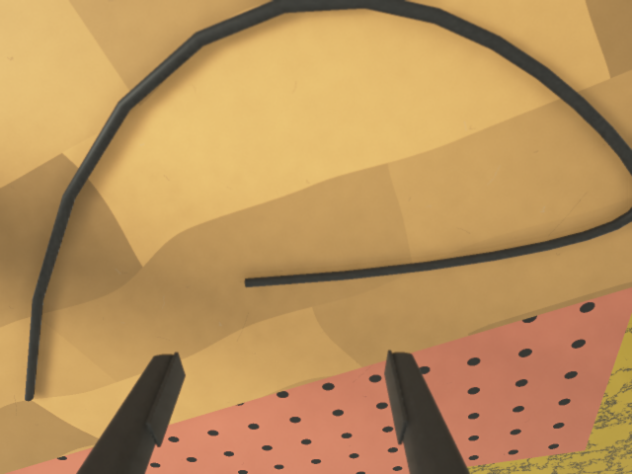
Quick one: depth of pixel (58, 239)?
A) 15 centimeters
B) 30 centimeters
Answer: A) 15 centimeters
Measured from the camera, is pixel (447, 309) farther than pixel (61, 107)?
A) Yes
B) No
Answer: A) Yes
Camera distance of pixel (355, 75)?
A) 22 centimeters
B) 12 centimeters
Answer: B) 12 centimeters
Could you estimate how far pixel (442, 229) is from the camera?
A) 16 centimeters
B) 28 centimeters
C) 52 centimeters
Answer: A) 16 centimeters
